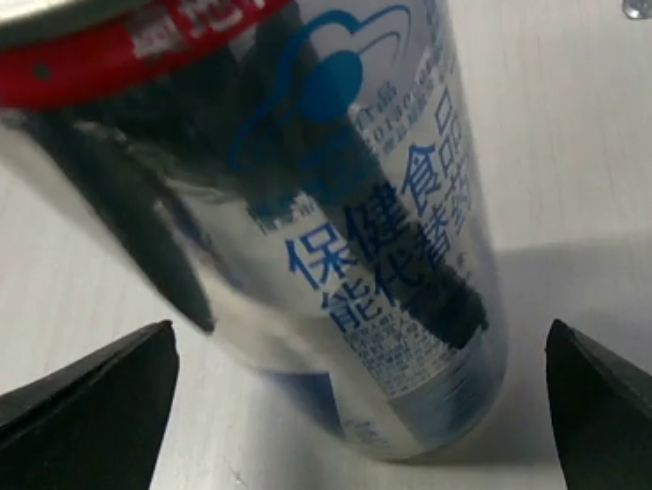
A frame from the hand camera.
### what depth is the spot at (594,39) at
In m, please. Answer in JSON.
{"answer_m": 0.195}

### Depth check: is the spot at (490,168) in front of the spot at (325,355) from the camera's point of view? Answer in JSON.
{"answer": false}

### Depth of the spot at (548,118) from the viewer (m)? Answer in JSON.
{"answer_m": 0.187}

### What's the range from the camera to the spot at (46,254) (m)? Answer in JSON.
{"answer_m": 0.218}

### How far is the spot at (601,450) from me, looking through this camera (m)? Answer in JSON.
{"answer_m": 0.105}

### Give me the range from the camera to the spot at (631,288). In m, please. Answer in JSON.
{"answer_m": 0.158}

